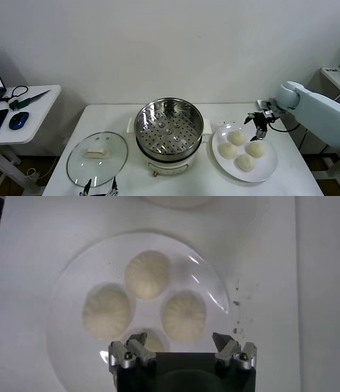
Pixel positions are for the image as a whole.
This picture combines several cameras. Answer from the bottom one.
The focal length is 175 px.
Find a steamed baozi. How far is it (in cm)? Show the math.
Location: (147, 274)
Edges: (147, 251), (147, 297)
Apparent size = 297 − 251 = 46 px
Actual size ≈ 8.6 cm
Depth = focal length × actual size / apparent size = 175 × 8.6 / 46 = 32.7 cm
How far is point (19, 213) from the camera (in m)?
0.30
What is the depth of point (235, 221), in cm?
36.8
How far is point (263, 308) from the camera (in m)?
0.36
